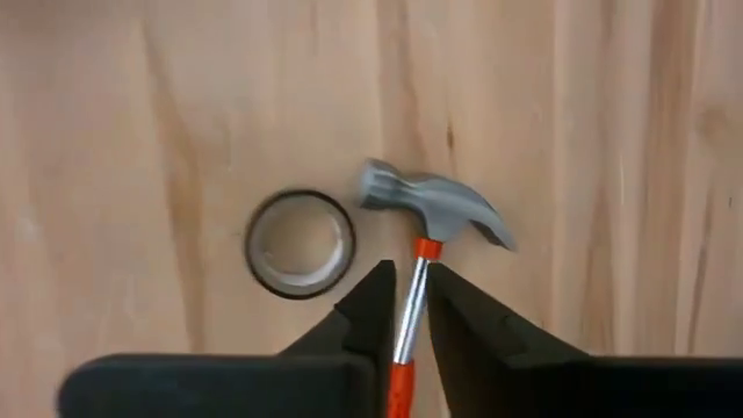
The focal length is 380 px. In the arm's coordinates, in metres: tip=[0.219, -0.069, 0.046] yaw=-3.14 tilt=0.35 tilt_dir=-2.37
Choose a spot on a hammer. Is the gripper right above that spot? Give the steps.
Hammer: at (432, 215)
Spot straight below the gripper: (367, 244)
Error right in the image ≈ 0.022 m
Error up in the image ≈ 0.014 m
Image right, in the arm's axes = (cos(yaw), sin(yaw)) = (cos(-3.14), sin(-3.14)) = (-1.000, -0.002)
Image up, in the arm's axes = (-sin(yaw), cos(yaw)) = (0.002, -1.000)
Move = error right · image right + error up · image up = 0.022 · (-1.000, -0.002) + 0.014 · (0.002, -1.000) = (-0.022, -0.014) m
Goal = tip + move = (0.219, -0.069) + (-0.022, -0.014) = (0.197, -0.083) m
Length of the move = √((-0.022)² + (-0.014)²) = 0.026 m
Lined up (within 0.02 m)? 0.026 ≥ 0.02, so no
